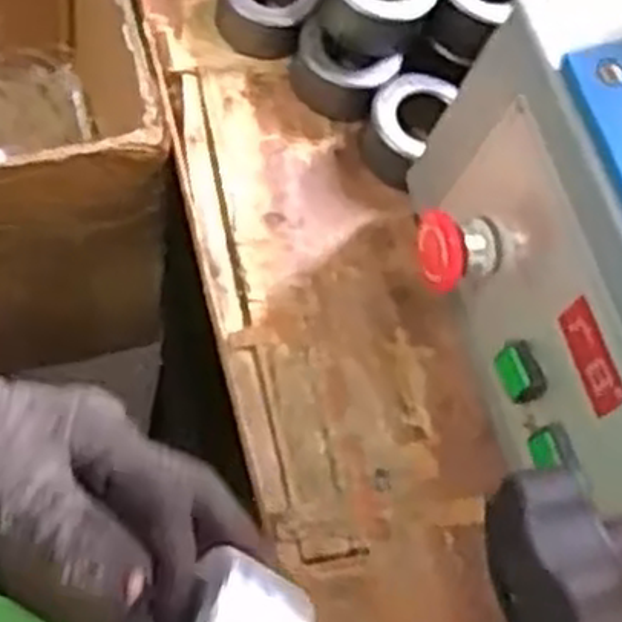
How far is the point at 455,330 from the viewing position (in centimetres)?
60.2

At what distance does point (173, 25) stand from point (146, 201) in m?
0.115

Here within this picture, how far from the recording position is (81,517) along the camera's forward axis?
0.350 m

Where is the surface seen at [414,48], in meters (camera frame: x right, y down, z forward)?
(0.062, -0.158, 0.642)

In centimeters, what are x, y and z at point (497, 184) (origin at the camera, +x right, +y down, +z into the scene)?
(8.8, -6.1, 52.2)

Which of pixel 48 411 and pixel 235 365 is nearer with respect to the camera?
pixel 48 411

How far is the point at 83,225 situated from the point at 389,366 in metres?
0.233

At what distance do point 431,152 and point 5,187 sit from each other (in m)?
0.245

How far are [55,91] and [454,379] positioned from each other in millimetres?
533

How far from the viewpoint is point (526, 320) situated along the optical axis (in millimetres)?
516

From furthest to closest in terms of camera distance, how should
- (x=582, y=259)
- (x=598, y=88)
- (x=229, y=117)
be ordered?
1. (x=229, y=117)
2. (x=582, y=259)
3. (x=598, y=88)

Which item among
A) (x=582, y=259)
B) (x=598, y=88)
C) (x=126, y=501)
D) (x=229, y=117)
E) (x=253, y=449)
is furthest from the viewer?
(x=229, y=117)

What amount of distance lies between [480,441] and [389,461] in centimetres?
5.0

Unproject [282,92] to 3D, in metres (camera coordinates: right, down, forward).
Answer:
(-0.017, -0.135, 0.651)

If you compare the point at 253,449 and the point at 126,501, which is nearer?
the point at 126,501

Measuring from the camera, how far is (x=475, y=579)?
547 mm

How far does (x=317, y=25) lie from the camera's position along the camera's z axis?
0.623 m

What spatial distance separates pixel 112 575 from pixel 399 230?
12.94 inches

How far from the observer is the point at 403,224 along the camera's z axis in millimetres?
623

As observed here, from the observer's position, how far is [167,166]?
0.615 meters

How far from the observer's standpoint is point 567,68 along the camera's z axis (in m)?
0.454

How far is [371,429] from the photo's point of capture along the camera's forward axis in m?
0.571
